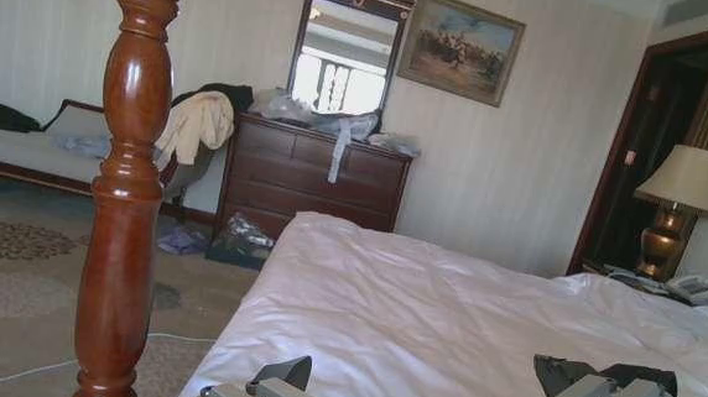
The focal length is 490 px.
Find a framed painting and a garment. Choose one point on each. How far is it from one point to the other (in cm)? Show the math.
Framed painting: at (461, 46), depth ≈ 355.7 cm
Garment: at (202, 118), depth ≈ 278.0 cm
Offset in the image plane ≈ 174.8 cm
Depth offset = 355.7 − 278.0 = 77.7 cm
Distance = √(offset in the image plane² + depth offset²) = √(174.8² + 77.7²) = 191.3 cm
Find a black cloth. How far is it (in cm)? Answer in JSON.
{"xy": [15, 120], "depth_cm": 324.3}
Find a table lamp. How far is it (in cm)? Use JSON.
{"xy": [686, 184], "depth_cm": 249.2}
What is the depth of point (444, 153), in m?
3.760
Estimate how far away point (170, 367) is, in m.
1.736
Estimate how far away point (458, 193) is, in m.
3.848
